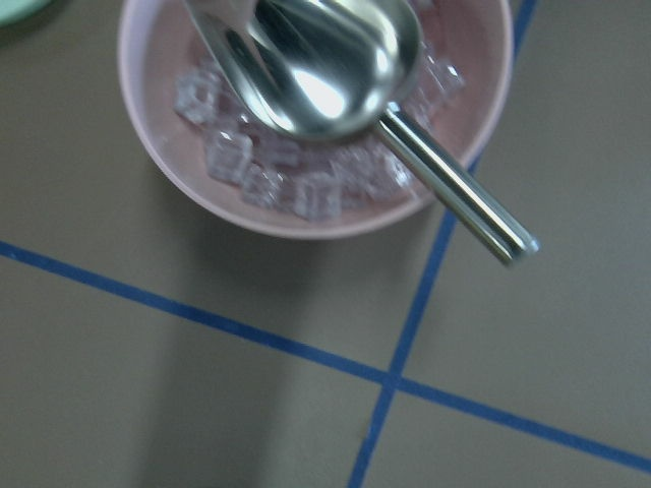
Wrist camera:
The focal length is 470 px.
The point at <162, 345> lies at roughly 33.4 cm from the camera.
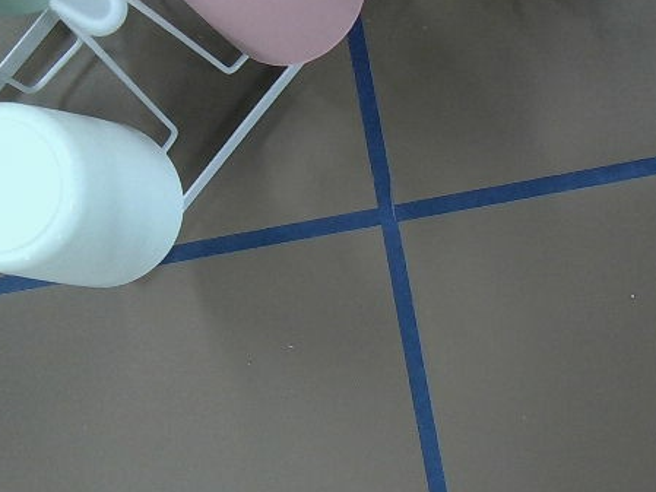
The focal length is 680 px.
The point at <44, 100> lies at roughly 40.2 cm from the camera.
